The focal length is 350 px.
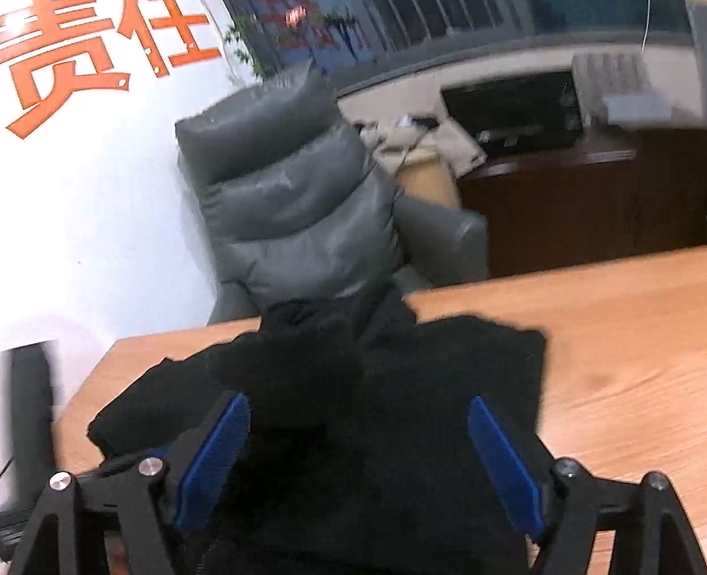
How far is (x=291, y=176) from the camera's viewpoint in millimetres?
997

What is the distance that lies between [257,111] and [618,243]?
1.307m

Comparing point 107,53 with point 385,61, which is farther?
point 385,61

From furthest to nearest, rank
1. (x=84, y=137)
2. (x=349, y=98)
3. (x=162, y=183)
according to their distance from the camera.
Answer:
(x=349, y=98) > (x=162, y=183) > (x=84, y=137)

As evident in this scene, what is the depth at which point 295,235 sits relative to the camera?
1.055m

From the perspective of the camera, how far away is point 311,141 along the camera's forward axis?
0.987 m

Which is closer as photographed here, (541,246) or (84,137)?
(84,137)

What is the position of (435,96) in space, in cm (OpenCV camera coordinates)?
(34.7, -81.5, 130.1)

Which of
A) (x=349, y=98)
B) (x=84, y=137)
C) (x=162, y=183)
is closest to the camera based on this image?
(x=84, y=137)

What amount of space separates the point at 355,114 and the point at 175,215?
90.5 centimetres

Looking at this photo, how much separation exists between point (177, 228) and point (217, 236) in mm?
153

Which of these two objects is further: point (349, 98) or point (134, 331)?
point (349, 98)

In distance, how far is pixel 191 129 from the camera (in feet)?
3.053

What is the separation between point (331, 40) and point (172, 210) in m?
1.073

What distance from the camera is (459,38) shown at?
1.139 metres

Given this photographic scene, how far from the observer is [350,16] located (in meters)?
1.245

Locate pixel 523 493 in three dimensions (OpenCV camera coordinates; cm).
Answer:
(4.6, 5.5, 7.3)

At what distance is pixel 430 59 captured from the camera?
1236 millimetres

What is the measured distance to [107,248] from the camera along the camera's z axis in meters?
0.825

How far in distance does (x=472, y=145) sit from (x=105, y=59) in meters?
1.333

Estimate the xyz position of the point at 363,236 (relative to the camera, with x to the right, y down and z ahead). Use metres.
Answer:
(0.030, -0.155, 1.046)

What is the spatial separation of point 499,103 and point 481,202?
0.358 meters

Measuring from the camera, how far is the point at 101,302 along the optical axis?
31.14 inches
